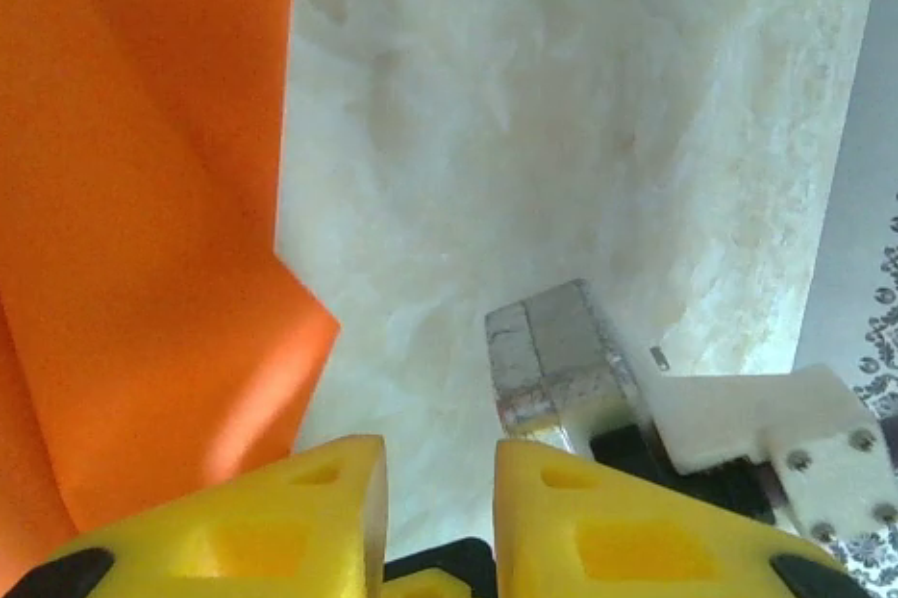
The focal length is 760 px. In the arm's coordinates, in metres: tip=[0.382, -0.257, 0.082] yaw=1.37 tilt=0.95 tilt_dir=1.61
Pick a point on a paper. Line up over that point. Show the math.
Paper: at (83, 233)
Going straight down, the gripper lands at: (149, 339)
Gap right in the image ≈ -0.008 m
Gap up in the image ≈ 0.021 m
Image right, in the arm's axes = (cos(yaw), sin(yaw)) = (cos(1.37), sin(1.37)) = (0.199, 0.980)
Image up, in the arm's axes = (-sin(yaw), cos(yaw)) = (-0.980, 0.199)
Move = gap right · image right + gap up · image up = -0.008 · (0.199, 0.980) + 0.021 · (-0.980, 0.199) = (-0.022, -0.004) m
Target = tip + move = (0.382, -0.257) + (-0.022, -0.004) = (0.360, -0.261) m
Distance to move = √((-0.022)² + (-0.004)²) = 0.022 m
Lined up before moving (within 0.02 m)? 0.022 ≥ 0.02, so no
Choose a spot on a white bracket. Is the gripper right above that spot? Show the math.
White bracket: at (773, 427)
Going straight down, the gripper lands at: (149, 339)
Gap right in the image ≈ 0.043 m
Gap up in the image ≈ -0.004 m
Image right, in the arm's axes = (cos(yaw), sin(yaw)) = (cos(1.37), sin(1.37)) = (0.199, 0.980)
Image up, in the arm's axes = (-sin(yaw), cos(yaw)) = (-0.980, 0.199)
Move = gap right · image right + gap up · image up = 0.043 · (0.199, 0.980) + (-0.004) · (-0.980, 0.199) = (0.012, 0.041) m
Target = tip + move = (0.382, -0.257) + (0.012, 0.041) = (0.394, -0.216) m
Distance to move = √(0.012² + 0.041²) = 0.043 m
Lined up (within 0.02 m)? 0.043 ≥ 0.02, so no
